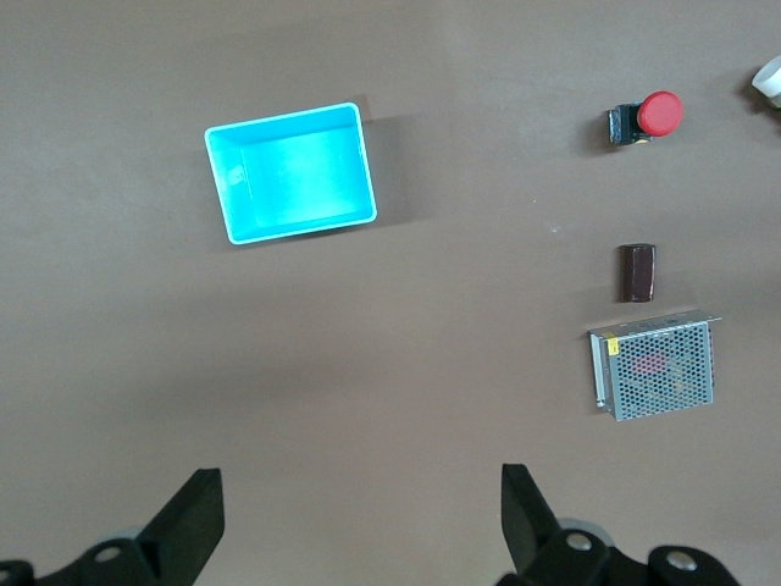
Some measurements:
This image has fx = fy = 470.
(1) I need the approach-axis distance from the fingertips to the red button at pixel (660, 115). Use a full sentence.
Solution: Along the tool axis, the red button at pixel (660, 115) sits beyond the tool tip by 11.0 in.
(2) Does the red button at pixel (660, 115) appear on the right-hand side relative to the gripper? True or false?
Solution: true
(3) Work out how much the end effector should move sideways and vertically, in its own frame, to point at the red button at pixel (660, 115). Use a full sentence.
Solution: The sideways and vertical offset from the gripper's axis to the red button at pixel (660, 115) is 9.9 in to the right and 8.0 in up.
